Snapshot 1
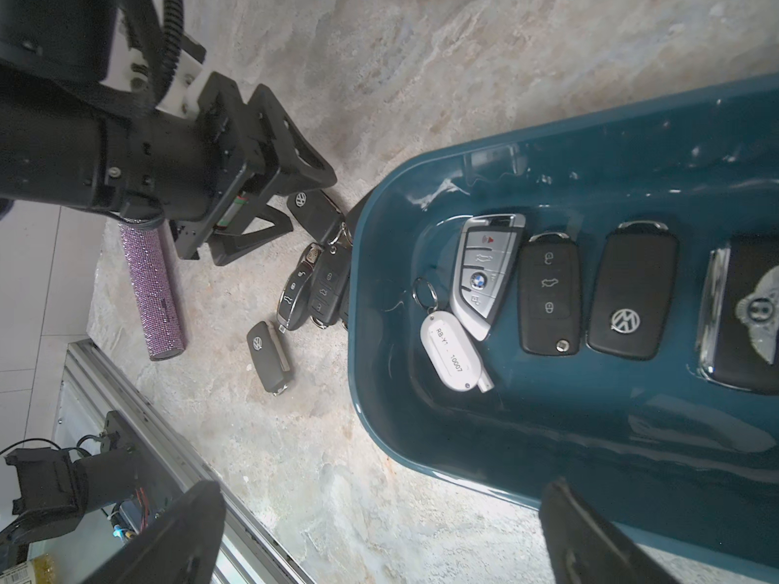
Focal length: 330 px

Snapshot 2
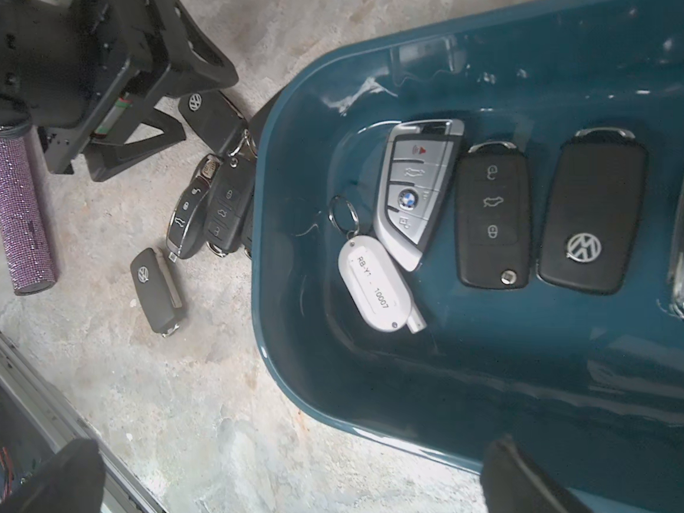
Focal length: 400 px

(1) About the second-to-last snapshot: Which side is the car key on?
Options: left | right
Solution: right
